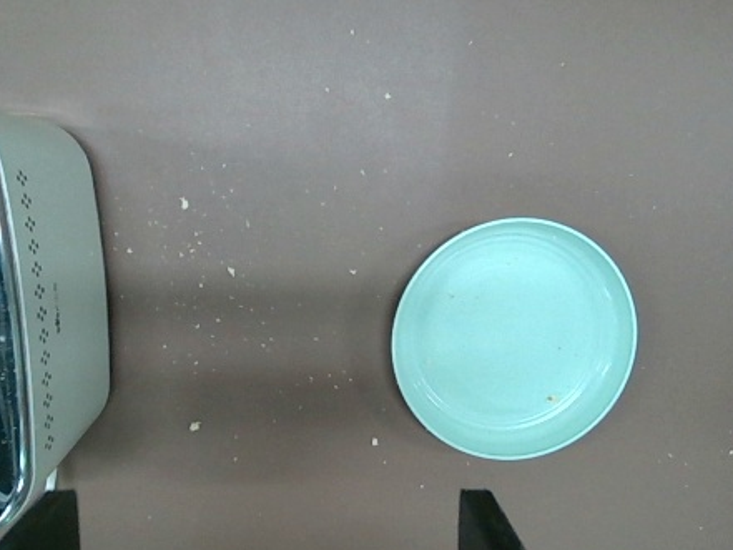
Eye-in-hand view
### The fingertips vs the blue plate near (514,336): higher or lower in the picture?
Lower.

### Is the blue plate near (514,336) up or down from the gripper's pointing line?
Down.

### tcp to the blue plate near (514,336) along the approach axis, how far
36.6 centimeters.

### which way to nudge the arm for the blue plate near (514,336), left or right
Right.

